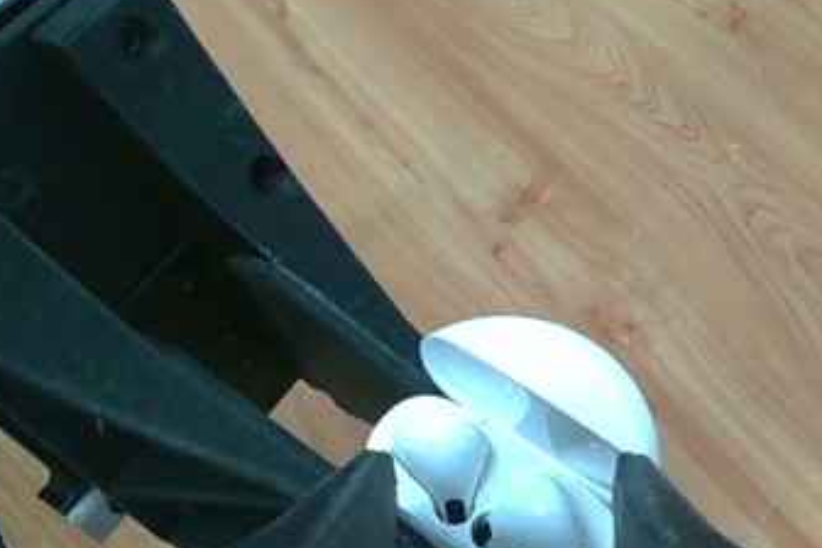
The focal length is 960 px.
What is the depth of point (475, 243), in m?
0.475
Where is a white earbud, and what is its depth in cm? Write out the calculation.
Pixel: (532, 519)
Opposite edges: (489, 504), (585, 532)
Size in the image = sqrt((585 - 489)^2 + (532 - 504)^2) = 100 px
Real size ≈ 1.6 cm
Depth = focal length * real size / size in the image = 960 * 1.6 / 100 = 15.4 cm
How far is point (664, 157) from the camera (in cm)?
50.0
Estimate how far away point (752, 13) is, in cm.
55.5
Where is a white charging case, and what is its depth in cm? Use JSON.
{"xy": [559, 407], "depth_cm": 15.1}
